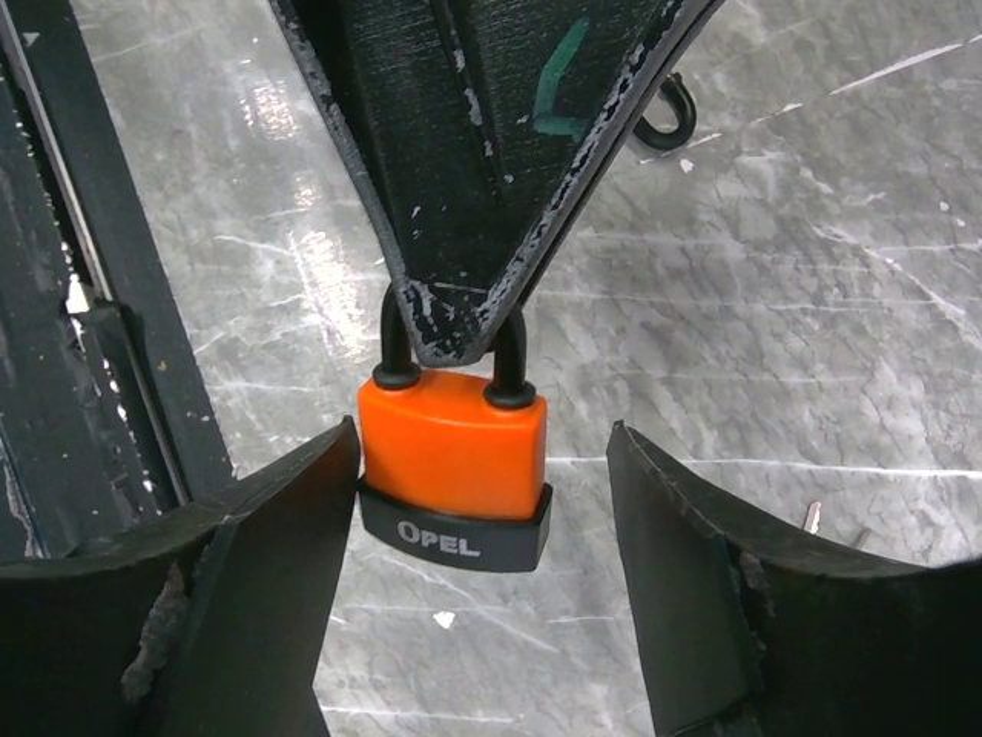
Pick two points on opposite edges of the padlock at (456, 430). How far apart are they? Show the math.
Actual span ≈ 4.1 cm
Opposite edges: (361, 432), (545, 429)
Span in the image = √((545 − 361)² + (432 − 429)²) = 184 px
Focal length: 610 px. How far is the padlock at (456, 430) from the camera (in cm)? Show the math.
Distance from the camera = focal length × actual span ÷ span in the image = 610 × 4.1 ÷ 184 = 13.6 cm
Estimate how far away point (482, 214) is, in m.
0.102
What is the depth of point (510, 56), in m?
0.090
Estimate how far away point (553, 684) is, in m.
0.286
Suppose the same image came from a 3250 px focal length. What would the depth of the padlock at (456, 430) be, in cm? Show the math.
Distance from the camera = focal length × actual span ÷ span in the image = 3250 × 4.1 ÷ 184 = 72.4 cm
